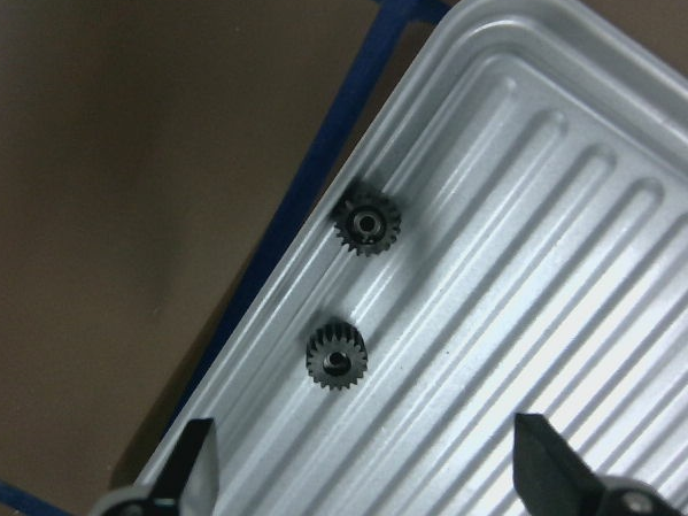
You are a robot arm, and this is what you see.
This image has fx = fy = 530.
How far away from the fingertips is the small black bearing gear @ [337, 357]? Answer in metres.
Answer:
~0.034 meters.
